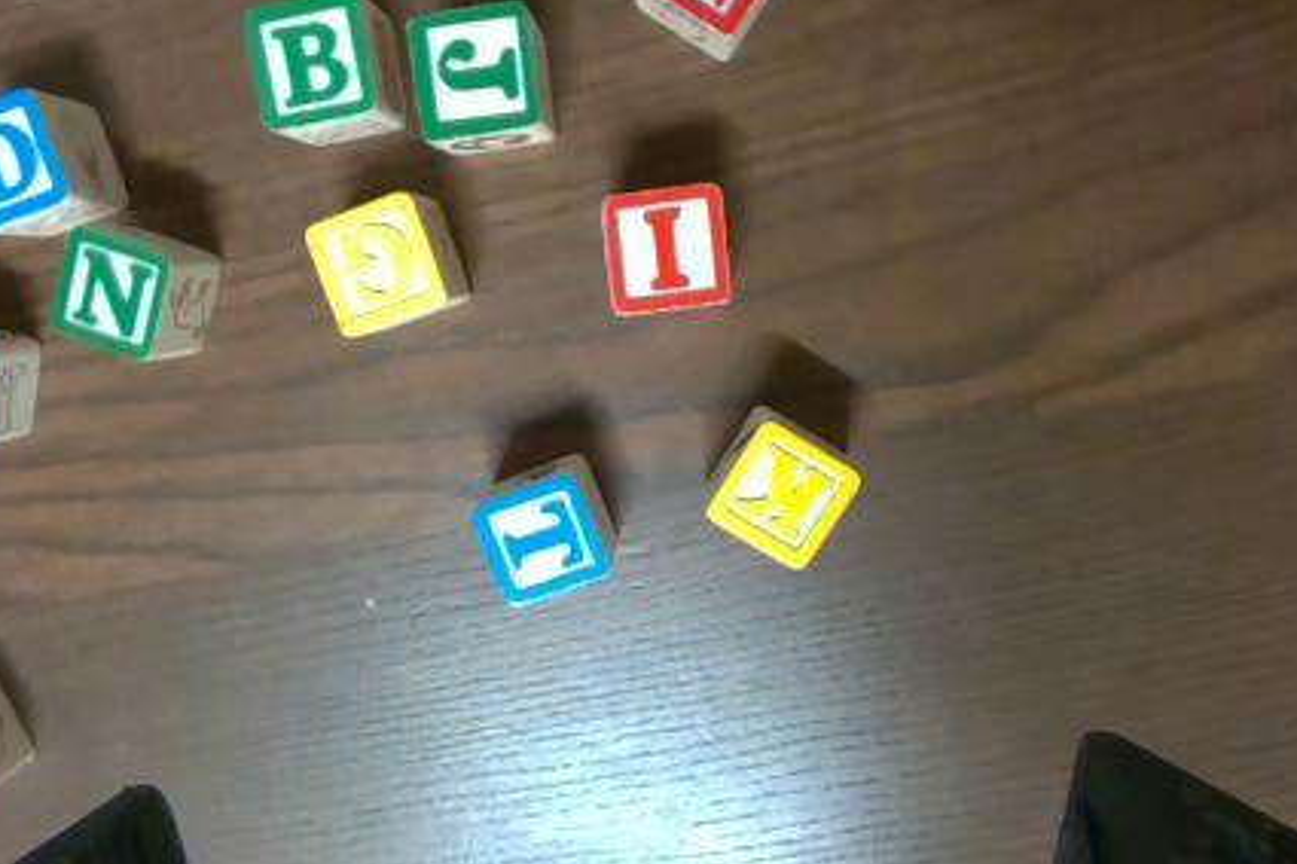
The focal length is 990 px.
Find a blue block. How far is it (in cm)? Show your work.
Location: (544, 541)
Endpoints: (490, 558), (605, 516)
Span in the image = √((605 - 490)² + (558 - 516)²) = 122 px
Real span ≈ 3.3 cm
Depth = focal length · real span / span in the image = 990 · 3.3 / 122 = 26.8 cm
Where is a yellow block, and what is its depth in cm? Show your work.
Location: (788, 490)
Endpoints: (749, 545), (814, 441)
Span in the image = √((814 - 749)² + (545 - 441)²) = 123 px
Real span ≈ 3.2 cm
Depth = focal length · real span / span in the image = 990 · 3.2 / 123 = 25.8 cm
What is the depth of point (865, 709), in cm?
30.1
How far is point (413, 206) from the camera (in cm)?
25.2
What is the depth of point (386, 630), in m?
0.310
